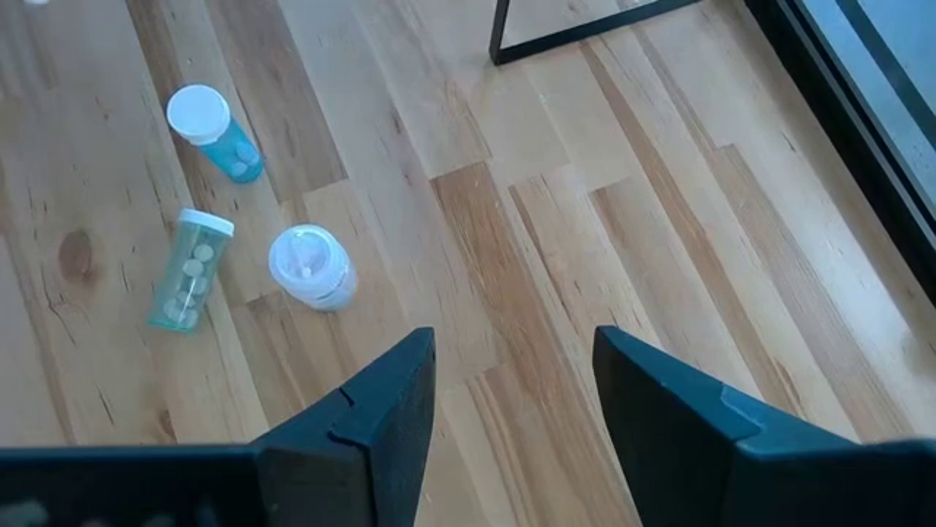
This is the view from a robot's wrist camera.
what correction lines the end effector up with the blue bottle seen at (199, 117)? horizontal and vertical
5.6 inches left and 1.7 inches up
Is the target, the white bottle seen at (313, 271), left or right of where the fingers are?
left
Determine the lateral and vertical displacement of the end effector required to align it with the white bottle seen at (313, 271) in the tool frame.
3.4 inches left and 0.9 inches down
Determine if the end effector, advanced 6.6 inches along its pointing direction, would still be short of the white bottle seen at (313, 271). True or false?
false
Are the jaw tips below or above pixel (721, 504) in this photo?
above
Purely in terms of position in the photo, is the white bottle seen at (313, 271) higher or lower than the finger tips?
higher
